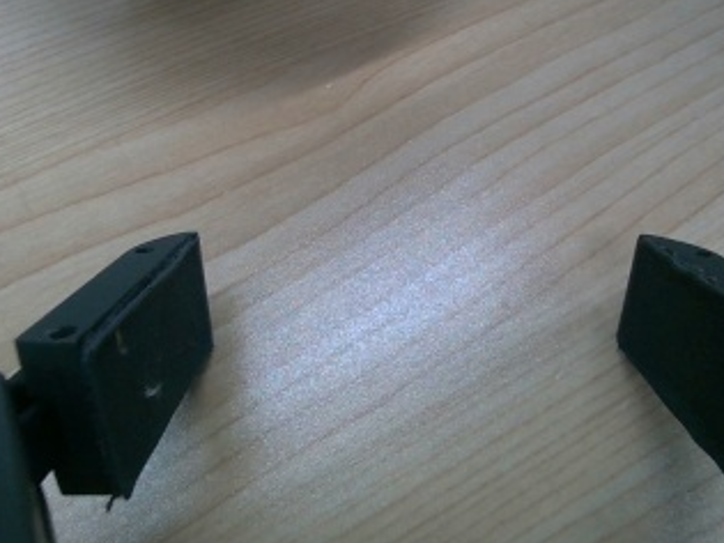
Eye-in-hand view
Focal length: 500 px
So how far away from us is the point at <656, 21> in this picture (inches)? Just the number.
5.4
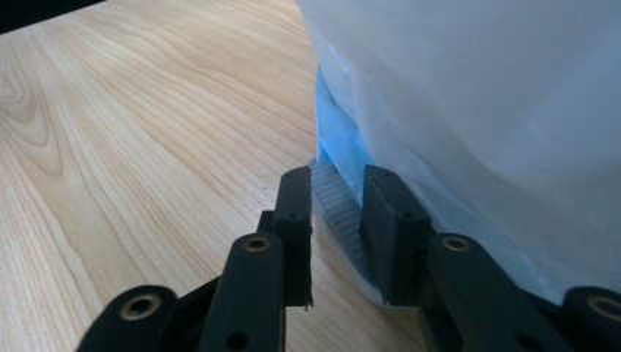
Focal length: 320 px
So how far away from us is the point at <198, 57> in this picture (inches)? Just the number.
10.7
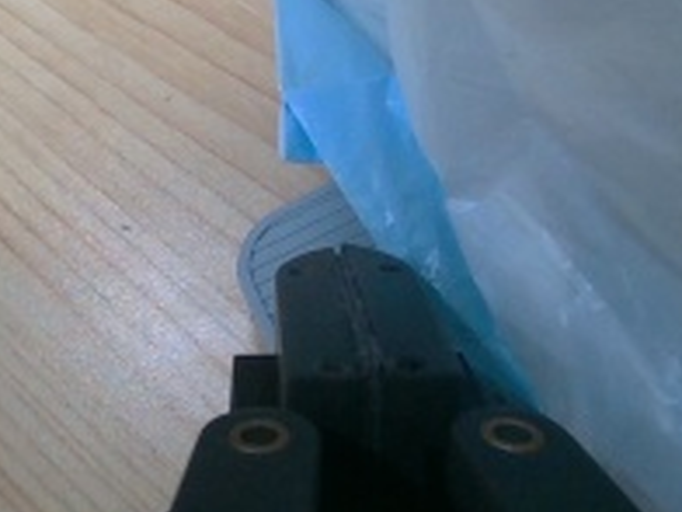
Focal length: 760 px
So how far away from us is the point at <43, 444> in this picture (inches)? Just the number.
4.6
